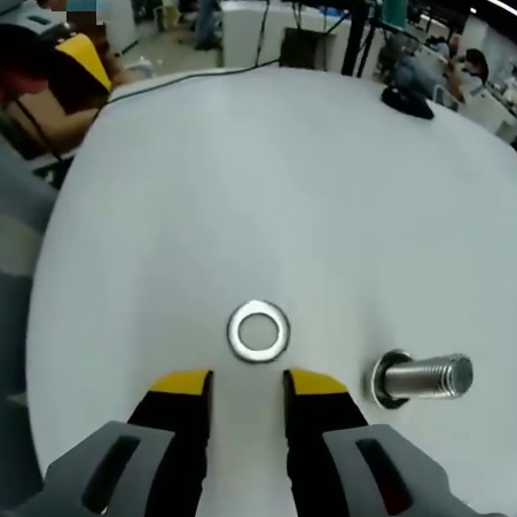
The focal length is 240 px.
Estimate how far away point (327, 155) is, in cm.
19.9
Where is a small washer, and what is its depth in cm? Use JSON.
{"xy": [252, 307], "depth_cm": 14.0}
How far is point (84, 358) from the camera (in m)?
0.12
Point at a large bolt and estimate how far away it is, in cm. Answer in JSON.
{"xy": [400, 378], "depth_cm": 9.3}
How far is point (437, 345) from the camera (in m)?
0.12
